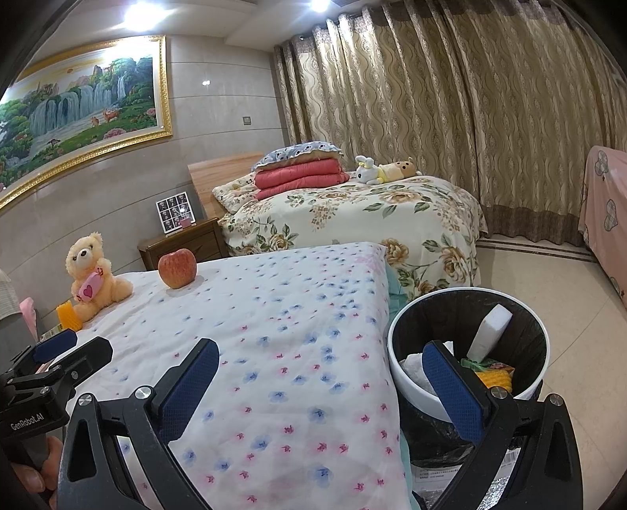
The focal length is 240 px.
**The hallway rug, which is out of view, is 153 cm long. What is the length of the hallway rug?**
The hallway rug is 153 cm long.

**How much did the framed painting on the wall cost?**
Can't tell from the photo.

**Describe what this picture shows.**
A gripper's black and blue jaws are in front of a table or bed with a patterned cover holding an apple and a teddy bear, with a lined bin beside it and a floral bed, curtains and a framed landscape behind.

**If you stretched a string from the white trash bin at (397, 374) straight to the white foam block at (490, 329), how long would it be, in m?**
approx. 0.146 m

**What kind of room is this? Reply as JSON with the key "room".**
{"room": "bedroom"}

